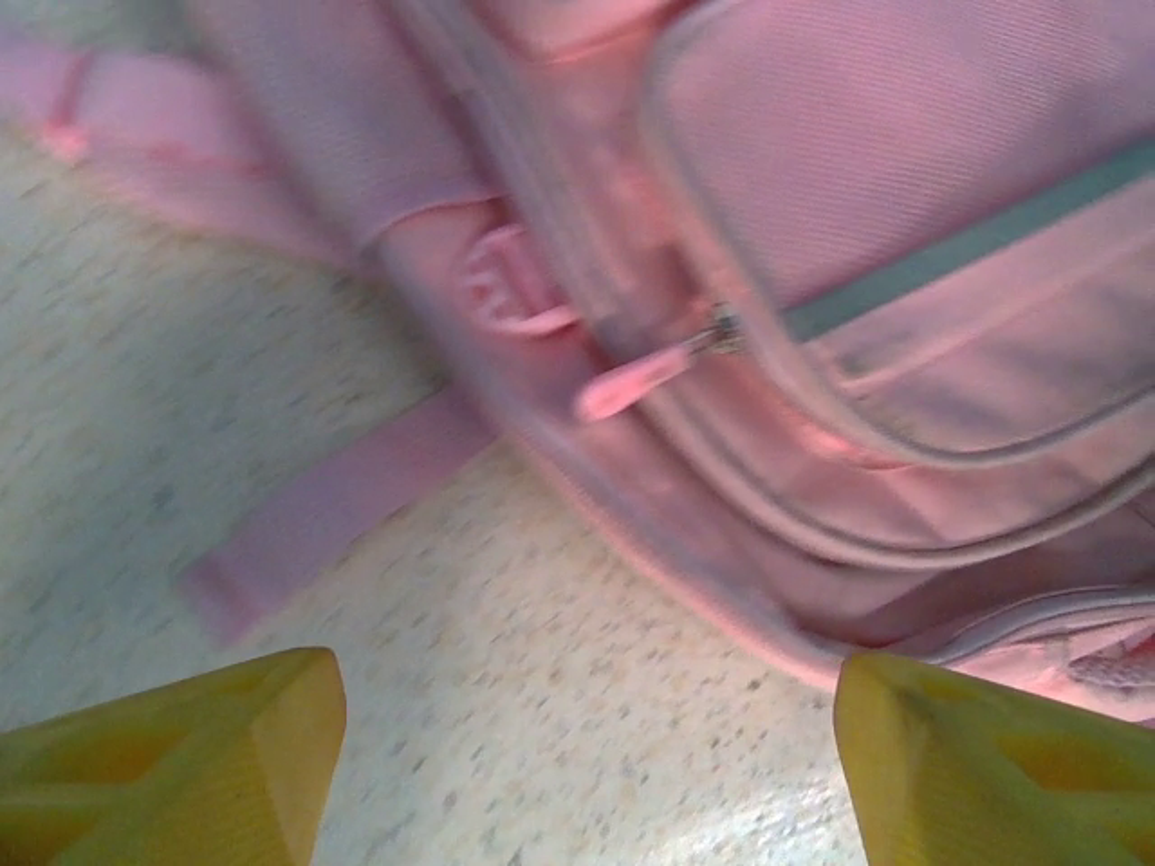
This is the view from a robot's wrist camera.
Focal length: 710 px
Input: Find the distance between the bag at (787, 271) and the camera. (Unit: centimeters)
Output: 17.9 centimeters
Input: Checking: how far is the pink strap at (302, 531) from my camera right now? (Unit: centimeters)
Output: 21.4 centimeters
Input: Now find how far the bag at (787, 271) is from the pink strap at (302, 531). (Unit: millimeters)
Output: 159 millimeters
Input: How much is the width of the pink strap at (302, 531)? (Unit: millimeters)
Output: 25 millimeters
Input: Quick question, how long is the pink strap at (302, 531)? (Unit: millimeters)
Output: 100 millimeters
